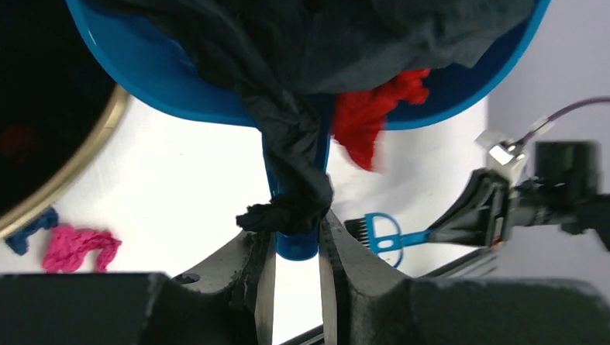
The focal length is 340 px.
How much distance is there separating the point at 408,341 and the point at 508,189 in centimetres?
48.6

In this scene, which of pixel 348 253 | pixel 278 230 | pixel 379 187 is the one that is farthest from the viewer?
pixel 379 187

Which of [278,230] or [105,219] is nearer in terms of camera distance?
[278,230]

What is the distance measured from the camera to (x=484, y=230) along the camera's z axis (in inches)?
18.77

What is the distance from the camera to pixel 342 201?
0.559m

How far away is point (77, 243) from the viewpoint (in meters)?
0.341

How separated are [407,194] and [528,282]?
64.7cm

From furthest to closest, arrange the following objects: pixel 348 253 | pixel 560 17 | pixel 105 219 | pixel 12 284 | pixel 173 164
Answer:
pixel 560 17 > pixel 173 164 > pixel 105 219 > pixel 348 253 > pixel 12 284

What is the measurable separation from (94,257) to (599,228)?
1.955ft

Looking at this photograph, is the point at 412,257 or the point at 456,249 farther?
the point at 456,249

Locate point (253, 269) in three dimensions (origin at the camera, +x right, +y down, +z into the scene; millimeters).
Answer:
(-13, 25, 85)

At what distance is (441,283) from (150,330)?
0.031m

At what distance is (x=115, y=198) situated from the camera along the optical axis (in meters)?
0.365

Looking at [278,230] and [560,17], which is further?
[560,17]

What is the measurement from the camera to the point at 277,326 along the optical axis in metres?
0.508

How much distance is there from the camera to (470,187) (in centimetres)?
48.7

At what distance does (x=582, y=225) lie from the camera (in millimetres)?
424

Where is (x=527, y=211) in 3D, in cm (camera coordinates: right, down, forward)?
(31.0, 5.4, 46.1)

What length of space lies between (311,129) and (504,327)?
78mm

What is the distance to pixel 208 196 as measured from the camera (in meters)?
0.426

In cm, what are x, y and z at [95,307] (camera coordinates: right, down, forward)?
(-2.0, 1.3, 3.1)

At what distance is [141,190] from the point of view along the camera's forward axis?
0.380 metres

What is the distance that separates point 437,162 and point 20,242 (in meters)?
0.678
